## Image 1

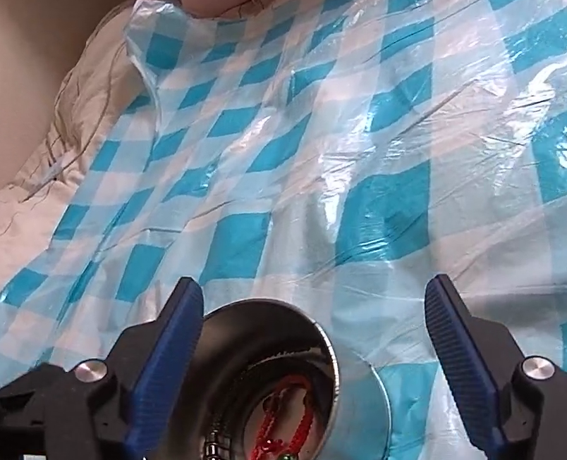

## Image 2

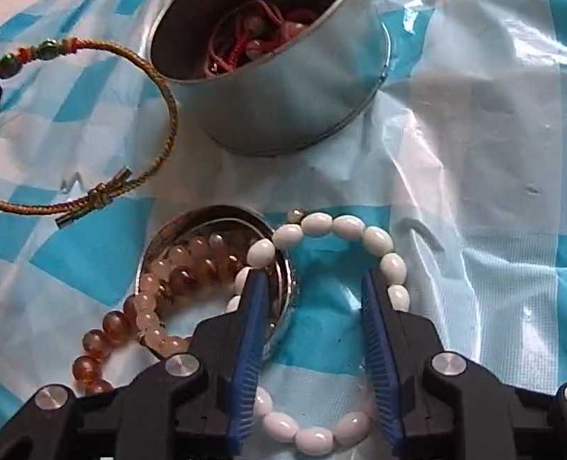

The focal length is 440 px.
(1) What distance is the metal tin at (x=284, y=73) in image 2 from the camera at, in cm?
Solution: Roughly 14.0 cm.
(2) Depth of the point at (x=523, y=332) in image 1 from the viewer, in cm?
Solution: Roughly 13.8 cm.
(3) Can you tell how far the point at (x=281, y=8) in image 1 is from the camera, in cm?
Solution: Roughly 66.6 cm.
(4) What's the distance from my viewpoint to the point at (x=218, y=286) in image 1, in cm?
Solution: Roughly 27.3 cm.
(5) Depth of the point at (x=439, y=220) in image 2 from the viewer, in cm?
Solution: Roughly 12.6 cm.
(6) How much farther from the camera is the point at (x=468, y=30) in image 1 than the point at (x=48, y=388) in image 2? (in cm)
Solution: 21.9 cm.
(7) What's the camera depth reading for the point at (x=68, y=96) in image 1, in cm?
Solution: Roughly 76.8 cm.
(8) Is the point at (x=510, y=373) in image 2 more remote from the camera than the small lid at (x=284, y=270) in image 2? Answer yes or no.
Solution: No.
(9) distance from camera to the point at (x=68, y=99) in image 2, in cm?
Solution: Roughly 29.7 cm.
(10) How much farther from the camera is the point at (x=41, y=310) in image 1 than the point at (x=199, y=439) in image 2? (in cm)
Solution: 32.2 cm.
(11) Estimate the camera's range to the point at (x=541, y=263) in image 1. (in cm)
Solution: Roughly 14.3 cm.
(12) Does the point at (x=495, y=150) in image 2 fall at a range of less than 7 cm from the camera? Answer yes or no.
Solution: No.
